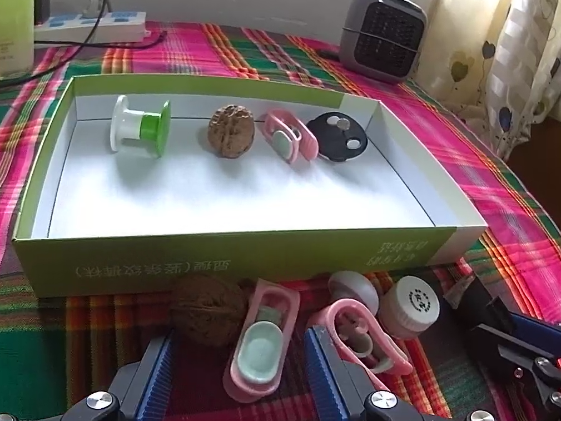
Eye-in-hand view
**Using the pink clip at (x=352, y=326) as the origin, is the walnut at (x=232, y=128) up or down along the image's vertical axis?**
Up

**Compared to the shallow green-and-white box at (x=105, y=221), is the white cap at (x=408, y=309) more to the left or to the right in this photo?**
Right

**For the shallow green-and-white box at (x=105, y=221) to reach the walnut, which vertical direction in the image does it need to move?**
Up

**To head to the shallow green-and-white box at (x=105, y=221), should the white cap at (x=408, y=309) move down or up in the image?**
Up

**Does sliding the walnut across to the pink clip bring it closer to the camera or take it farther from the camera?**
Closer

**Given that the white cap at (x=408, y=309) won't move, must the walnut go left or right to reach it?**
Right

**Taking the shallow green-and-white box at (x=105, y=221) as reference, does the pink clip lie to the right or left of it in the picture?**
Right

